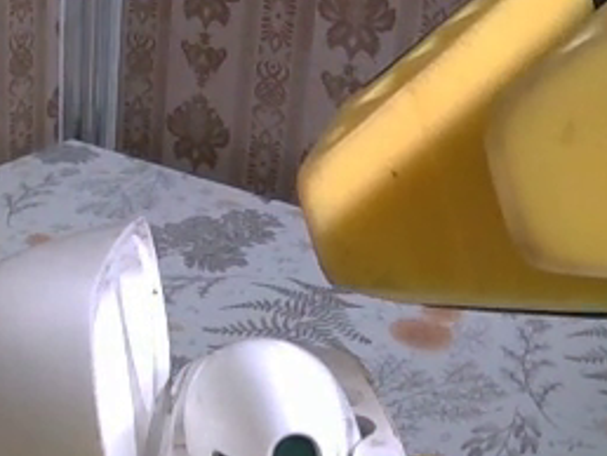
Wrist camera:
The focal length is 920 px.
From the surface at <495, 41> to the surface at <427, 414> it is 419 mm.
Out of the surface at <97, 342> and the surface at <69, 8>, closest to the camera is the surface at <97, 342>.
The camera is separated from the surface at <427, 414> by 519 mm.
